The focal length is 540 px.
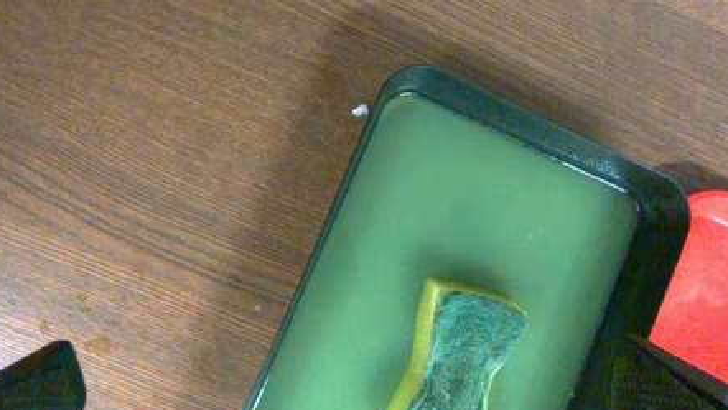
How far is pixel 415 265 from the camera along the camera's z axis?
31.5 centimetres

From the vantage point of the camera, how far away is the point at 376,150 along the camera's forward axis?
1.025ft

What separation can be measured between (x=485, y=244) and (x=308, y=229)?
4.11 inches

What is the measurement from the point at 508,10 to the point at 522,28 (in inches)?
0.58

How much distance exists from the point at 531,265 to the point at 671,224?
80 mm

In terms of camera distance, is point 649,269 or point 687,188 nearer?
point 649,269

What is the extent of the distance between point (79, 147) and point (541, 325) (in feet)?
0.939

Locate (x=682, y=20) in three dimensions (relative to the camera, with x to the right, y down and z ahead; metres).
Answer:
(0.209, -0.121, 0.347)

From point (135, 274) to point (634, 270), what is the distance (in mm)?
287

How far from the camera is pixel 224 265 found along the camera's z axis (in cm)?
30.5

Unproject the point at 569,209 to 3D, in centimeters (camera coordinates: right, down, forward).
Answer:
(12.4, 0.3, 32.7)

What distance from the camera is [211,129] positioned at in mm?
305

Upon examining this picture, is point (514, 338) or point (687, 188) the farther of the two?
point (687, 188)

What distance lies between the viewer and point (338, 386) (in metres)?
0.308

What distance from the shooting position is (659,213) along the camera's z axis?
31.2cm

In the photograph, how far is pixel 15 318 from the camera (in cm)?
28.9

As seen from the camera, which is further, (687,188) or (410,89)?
(687,188)

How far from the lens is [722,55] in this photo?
13.79 inches

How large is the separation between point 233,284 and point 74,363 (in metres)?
0.213

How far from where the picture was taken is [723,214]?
339 mm

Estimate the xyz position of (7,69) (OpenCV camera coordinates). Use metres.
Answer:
(-0.201, -0.076, 0.290)
